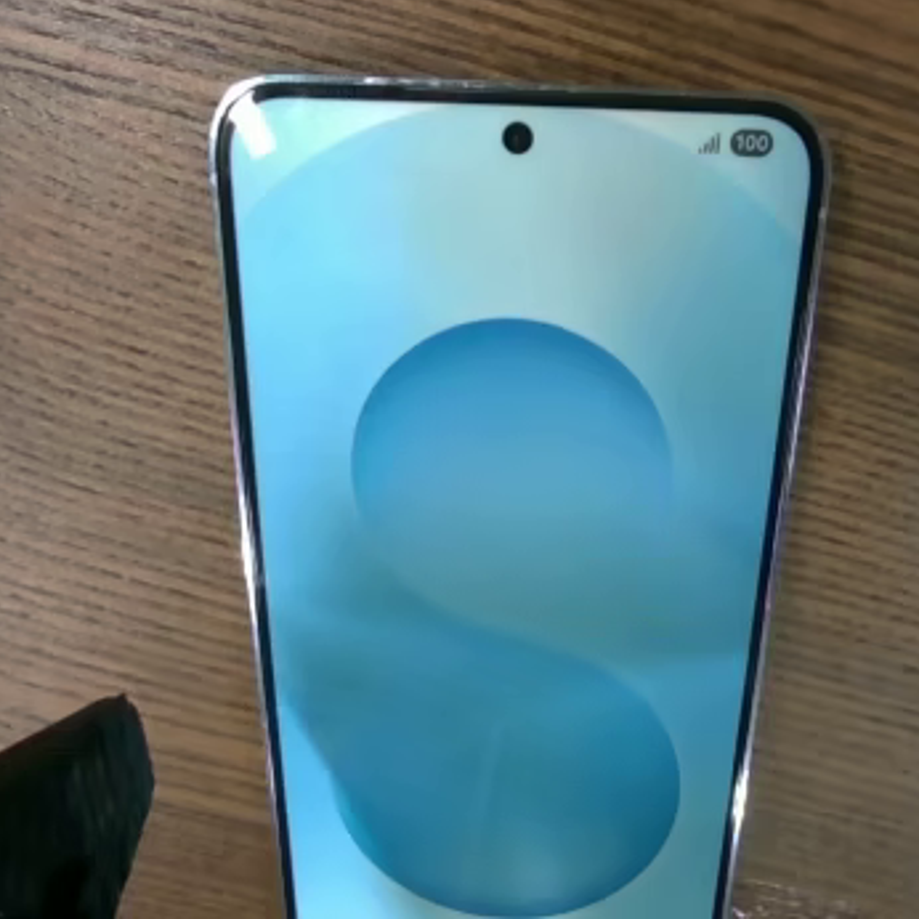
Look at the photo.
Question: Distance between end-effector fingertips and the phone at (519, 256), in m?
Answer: Approx. 0.056 m

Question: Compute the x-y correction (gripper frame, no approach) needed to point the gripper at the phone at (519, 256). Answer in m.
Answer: 0.004 m to the left, then 0.048 m up

